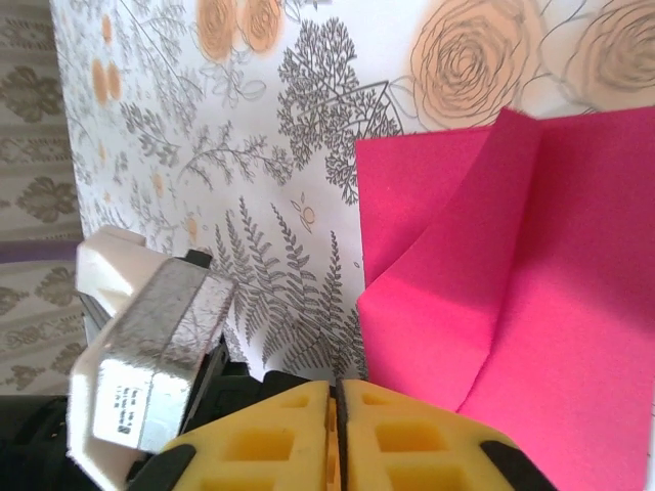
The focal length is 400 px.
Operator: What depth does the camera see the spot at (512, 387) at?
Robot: 12.4 cm
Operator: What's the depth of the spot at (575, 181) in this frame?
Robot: 9.9 cm
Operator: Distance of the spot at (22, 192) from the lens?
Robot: 54.4 cm
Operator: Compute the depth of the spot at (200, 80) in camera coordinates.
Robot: 22.8 cm
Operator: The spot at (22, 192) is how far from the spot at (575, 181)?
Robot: 66.2 cm
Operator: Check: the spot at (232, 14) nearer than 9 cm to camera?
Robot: no
